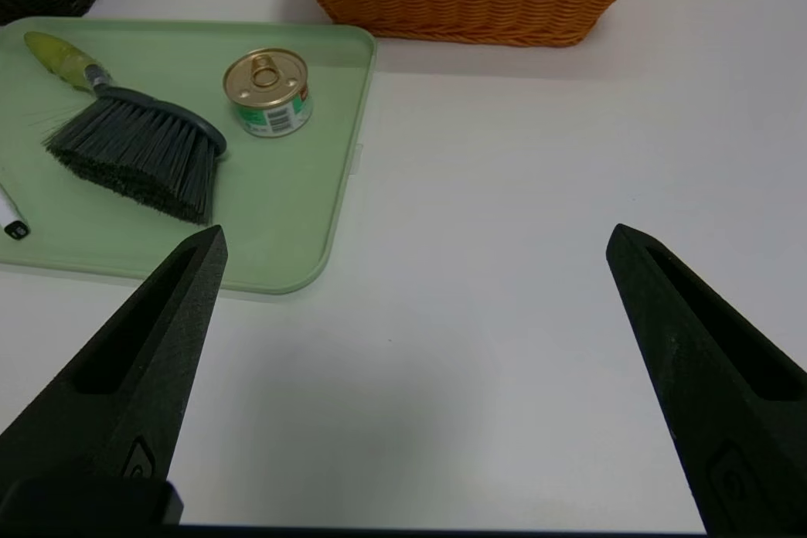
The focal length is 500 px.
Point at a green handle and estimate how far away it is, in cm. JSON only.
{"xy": [56, 53], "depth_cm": 43.0}
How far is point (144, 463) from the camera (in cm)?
7.5
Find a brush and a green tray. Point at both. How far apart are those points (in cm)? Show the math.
Brush: at (139, 146), depth: about 34.3 cm
Green tray: at (98, 233), depth: about 36.4 cm
Offset in the image plane: about 7.1 cm
Depth offset = 36.4 - 34.3 = 2.1 cm
Total distance = sqrt(offset in the image plane^2 + depth offset^2) = sqrt(7.1^2 + 2.1^2) = 7.4 cm
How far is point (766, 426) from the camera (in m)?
0.068
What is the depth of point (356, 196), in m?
0.366
